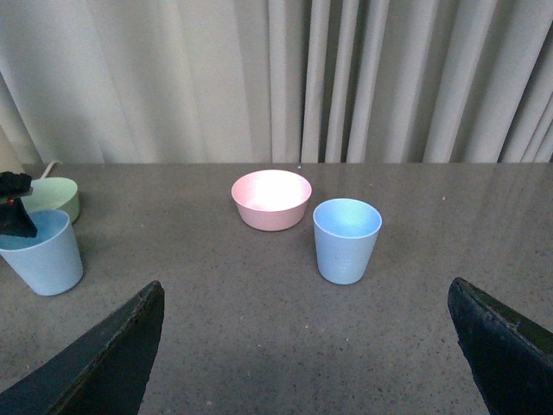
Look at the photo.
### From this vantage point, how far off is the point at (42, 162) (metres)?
0.736 m, roughly.

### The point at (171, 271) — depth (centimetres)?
The depth is 44.0 cm.

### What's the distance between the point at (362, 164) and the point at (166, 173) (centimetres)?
roughly 39.5 cm

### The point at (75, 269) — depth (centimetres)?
Depth: 41.5 cm.

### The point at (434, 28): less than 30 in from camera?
yes

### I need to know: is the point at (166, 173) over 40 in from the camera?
no

